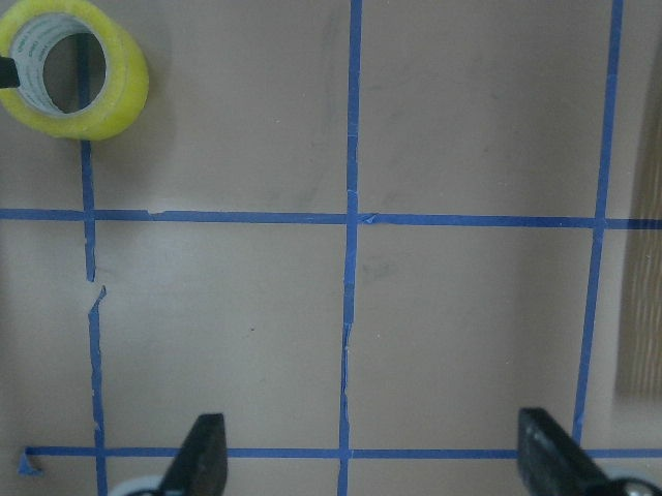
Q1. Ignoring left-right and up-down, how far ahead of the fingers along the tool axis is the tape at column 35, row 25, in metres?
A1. 0.252

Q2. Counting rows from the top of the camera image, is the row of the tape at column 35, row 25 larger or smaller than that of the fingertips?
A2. smaller

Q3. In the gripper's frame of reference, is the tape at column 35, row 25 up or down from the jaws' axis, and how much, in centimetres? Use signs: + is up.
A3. 21.3

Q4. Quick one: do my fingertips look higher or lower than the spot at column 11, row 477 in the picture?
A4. higher

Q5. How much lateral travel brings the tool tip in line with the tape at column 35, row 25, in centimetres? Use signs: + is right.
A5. -25.5

